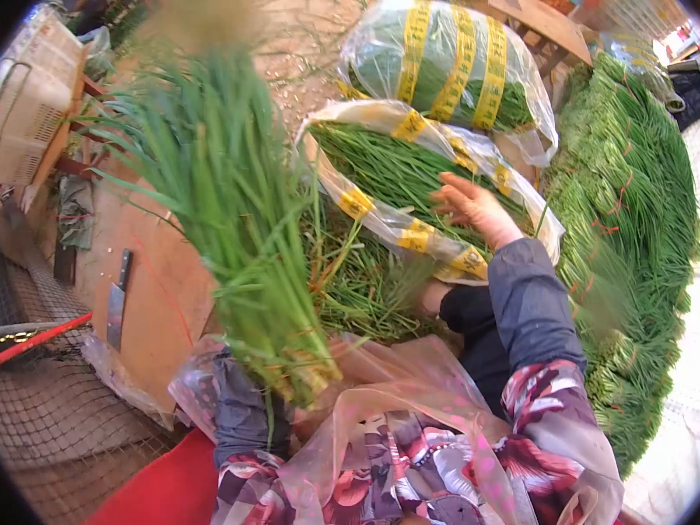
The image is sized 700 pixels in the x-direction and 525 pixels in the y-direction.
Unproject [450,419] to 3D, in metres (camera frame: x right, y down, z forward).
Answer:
(0.087, 0.137, 0.194)

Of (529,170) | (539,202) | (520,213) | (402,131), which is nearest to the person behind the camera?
(539,202)

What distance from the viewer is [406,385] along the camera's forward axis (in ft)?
1.266

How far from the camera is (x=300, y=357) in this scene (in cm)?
26.4

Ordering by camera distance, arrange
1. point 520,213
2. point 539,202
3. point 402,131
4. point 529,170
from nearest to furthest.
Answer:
point 539,202, point 520,213, point 402,131, point 529,170

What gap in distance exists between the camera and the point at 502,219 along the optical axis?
0.314 metres

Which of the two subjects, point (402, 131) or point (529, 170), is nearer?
point (402, 131)

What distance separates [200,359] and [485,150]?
0.717 meters

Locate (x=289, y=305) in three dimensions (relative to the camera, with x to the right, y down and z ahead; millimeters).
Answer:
(-59, 42, 253)

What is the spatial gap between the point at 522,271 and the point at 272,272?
0.287 metres

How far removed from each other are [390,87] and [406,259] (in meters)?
0.443

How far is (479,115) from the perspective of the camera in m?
0.603

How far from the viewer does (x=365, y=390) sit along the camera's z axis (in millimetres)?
221

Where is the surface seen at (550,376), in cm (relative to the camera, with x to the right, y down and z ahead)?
(22.0, 12.7, 21.5)

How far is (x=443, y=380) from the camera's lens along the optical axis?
1.352ft

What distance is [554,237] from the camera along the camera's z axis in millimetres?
402

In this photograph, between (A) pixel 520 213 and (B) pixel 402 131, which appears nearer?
(A) pixel 520 213

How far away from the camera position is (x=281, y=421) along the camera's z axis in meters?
0.311

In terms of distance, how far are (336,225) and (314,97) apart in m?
0.448

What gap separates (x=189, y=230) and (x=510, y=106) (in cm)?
77.8

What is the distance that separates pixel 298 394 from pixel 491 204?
13.45 inches

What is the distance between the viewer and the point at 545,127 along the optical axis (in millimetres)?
490

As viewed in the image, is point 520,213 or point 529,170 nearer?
point 520,213
